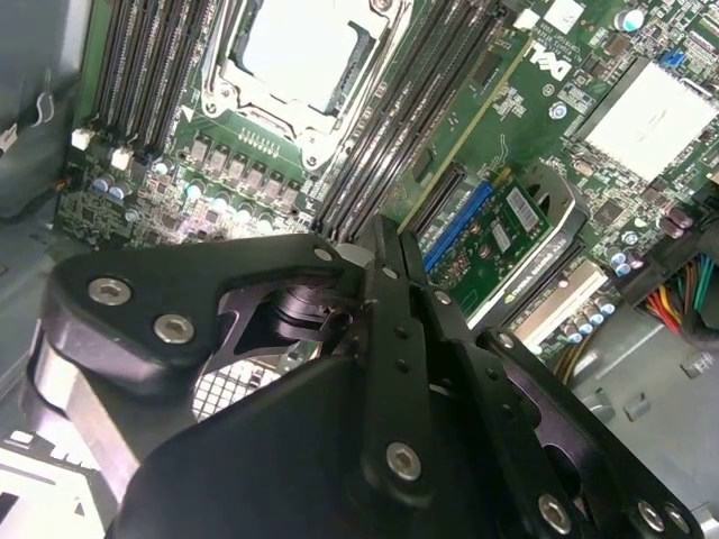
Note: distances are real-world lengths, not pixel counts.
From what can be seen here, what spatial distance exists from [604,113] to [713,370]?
13.4 cm

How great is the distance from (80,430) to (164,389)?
18 millimetres

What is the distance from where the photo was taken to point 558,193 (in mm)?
181

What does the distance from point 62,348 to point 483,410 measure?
0.241ft

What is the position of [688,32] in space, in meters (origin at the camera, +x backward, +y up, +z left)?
(-0.194, 0.103, -0.145)

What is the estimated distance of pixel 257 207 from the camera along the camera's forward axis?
251 mm

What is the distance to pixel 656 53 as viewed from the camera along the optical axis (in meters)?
0.20

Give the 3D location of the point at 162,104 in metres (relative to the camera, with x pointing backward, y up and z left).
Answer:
(-0.219, 0.080, 0.097)

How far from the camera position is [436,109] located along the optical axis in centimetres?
21.5

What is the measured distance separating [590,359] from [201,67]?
28.1 cm

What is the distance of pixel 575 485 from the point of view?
9.7 cm

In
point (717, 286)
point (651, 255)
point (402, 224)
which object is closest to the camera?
point (402, 224)

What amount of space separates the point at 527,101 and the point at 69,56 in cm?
21.9

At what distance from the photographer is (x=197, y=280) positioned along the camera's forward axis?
86mm

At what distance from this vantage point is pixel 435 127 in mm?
219

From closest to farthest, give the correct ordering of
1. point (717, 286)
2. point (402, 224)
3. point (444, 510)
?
1. point (444, 510)
2. point (402, 224)
3. point (717, 286)

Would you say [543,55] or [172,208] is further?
[172,208]

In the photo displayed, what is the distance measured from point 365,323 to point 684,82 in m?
0.20

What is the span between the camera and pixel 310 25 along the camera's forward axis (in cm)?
19.3

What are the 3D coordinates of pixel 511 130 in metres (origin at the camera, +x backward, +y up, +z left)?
(-0.221, 0.067, -0.077)

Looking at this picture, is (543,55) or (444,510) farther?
(543,55)

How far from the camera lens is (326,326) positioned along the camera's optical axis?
0.387 ft

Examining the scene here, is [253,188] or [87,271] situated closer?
[87,271]
